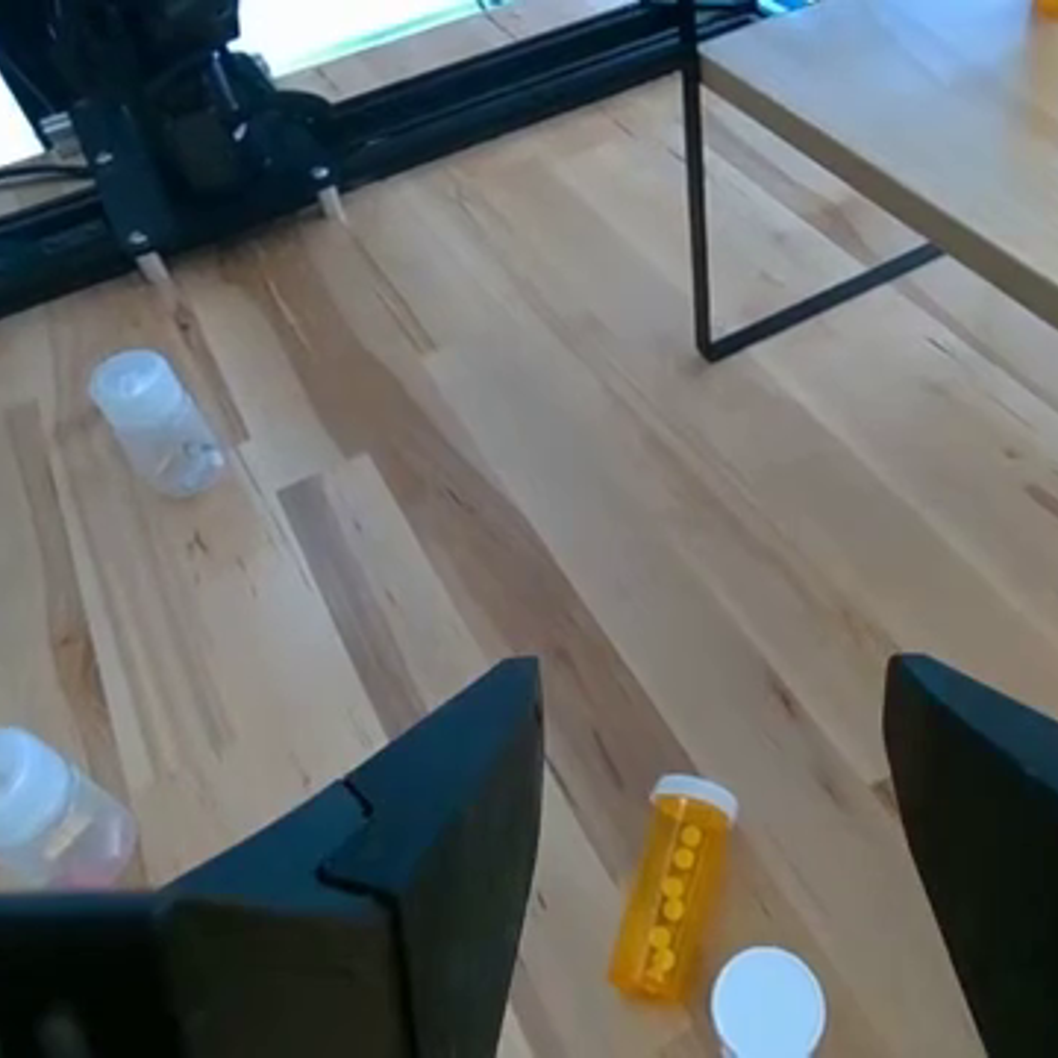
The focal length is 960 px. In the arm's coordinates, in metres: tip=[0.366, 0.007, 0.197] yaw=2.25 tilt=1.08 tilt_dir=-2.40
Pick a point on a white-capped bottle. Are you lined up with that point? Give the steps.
White-capped bottle: pixel (768, 1009)
Going straight down, the gripper lands at: (757, 1031)
Offset right in the image ≈ 0.003 m
Offset up in the image ≈ 0.005 m
Image right, in the arm's axes = (cos(yaw), sin(yaw)) = (cos(2.25), sin(2.25)) = (-0.628, 0.778)
Image up, in the arm's axes = (-sin(yaw), cos(yaw)) = (-0.778, -0.628)
Move = offset right × image right + offset up × image up = 0.003 × (-0.628, 0.778) + 0.005 × (-0.778, -0.628) = (-0.006, -0.001) m
Target = tip + move = (0.366, 0.007) + (-0.006, -0.001) = (0.360, 0.006) m
Length of the move = √((-0.006)² + (-0.001)²) = 0.006 m
Lined up (within 0.02 m)? 0.006 < 0.02, so yes
